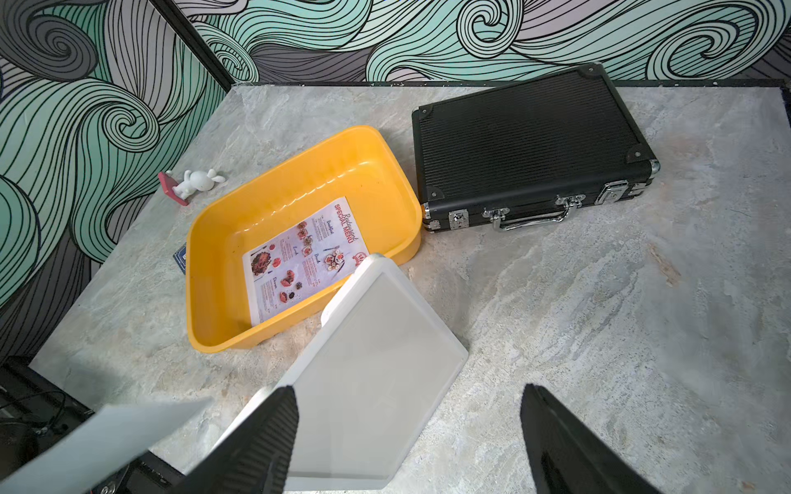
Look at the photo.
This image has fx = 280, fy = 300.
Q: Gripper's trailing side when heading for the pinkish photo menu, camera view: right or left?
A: right
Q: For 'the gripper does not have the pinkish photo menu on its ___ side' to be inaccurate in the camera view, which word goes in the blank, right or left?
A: left
